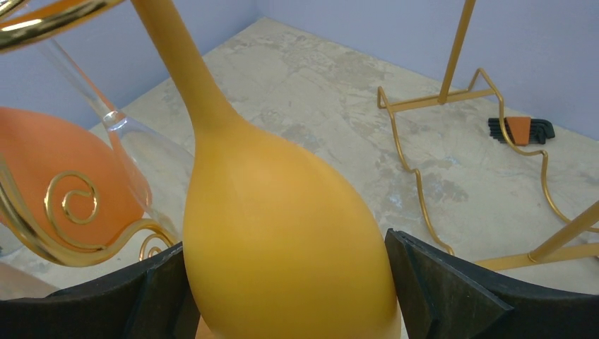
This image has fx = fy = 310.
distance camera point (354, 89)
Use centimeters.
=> About 53.9 centimeters
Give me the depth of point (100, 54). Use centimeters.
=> About 56.0 centimeters
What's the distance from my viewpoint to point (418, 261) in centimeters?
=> About 10.8 centimeters
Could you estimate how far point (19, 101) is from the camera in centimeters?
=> About 51.4 centimeters
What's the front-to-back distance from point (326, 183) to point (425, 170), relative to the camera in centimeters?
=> About 32.3 centimeters
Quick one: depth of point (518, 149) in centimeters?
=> About 39.9 centimeters
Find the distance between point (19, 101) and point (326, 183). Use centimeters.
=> About 65.5 centimeters
